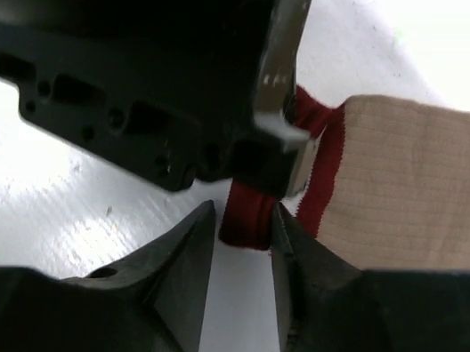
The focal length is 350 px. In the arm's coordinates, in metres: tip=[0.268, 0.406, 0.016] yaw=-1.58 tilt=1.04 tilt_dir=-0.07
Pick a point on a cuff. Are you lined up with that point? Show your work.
Cuff: at (248, 213)
Going straight down, the gripper lands at: (241, 210)
Error right in the picture ≈ 0.002 m
Error up in the picture ≈ -0.002 m
Picture right, in the arm's axes = (cos(yaw), sin(yaw)) = (cos(-1.58), sin(-1.58)) = (-0.009, -1.000)
Picture up, in the arm's axes = (-sin(yaw), cos(yaw)) = (1.000, -0.009)
Move = error right * picture right + error up * picture up = 0.002 * (-0.009, -1.000) + (-0.002) * (1.000, -0.009) = (-0.002, -0.002) m
New position = tip + move = (0.268, 0.406) + (-0.002, -0.002) = (0.266, 0.404) m
Length of the move = sqrt((-0.002)^2 + (-0.002)^2) = 0.003 m
Lined up (within 0.02 m)? 0.003 < 0.02, so yes
